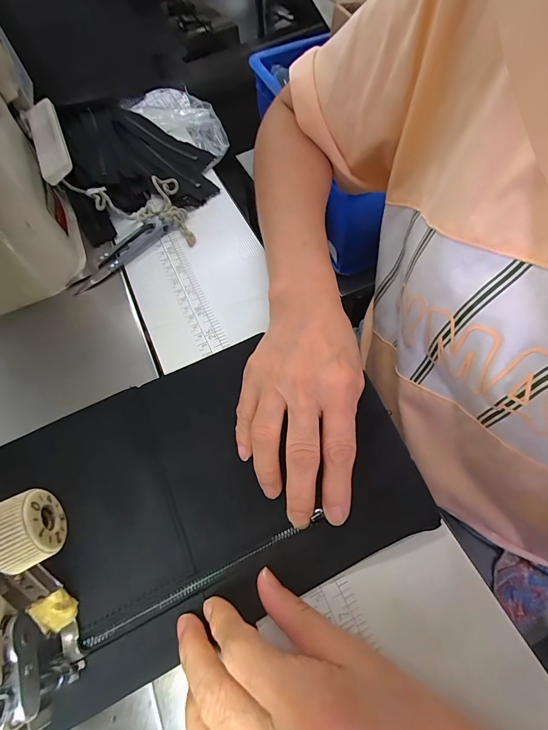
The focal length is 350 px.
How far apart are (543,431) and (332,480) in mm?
113

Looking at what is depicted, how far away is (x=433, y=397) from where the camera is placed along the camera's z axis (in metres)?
0.266

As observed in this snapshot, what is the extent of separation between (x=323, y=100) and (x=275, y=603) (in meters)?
0.334

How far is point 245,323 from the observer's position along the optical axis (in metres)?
0.279

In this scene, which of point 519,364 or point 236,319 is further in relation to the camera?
point 236,319

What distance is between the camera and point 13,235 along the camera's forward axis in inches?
10.22

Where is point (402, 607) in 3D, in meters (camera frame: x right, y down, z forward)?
(0.068, 0.128, 0.187)

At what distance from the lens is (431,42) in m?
0.204

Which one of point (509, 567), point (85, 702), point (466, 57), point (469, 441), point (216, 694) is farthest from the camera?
point (509, 567)

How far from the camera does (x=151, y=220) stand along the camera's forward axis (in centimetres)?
32.8

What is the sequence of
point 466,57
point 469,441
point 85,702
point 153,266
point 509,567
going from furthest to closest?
point 509,567 > point 153,266 > point 469,441 > point 466,57 > point 85,702

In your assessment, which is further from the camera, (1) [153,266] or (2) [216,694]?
(1) [153,266]

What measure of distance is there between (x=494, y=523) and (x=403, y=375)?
0.148 m

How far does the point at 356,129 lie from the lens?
26.5 cm

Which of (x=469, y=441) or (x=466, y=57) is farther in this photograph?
(x=469, y=441)

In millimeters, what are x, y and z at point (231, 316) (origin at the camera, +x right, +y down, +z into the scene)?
(-35, -39, 285)

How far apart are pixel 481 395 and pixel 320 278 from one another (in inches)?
4.91

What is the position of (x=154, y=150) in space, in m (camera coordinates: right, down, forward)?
(-0.130, -0.233, 0.385)

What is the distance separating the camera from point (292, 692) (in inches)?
5.15

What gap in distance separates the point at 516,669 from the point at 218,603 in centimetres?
14.8

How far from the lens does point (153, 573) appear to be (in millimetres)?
197

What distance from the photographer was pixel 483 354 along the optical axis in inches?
7.94

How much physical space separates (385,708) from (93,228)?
0.404 metres
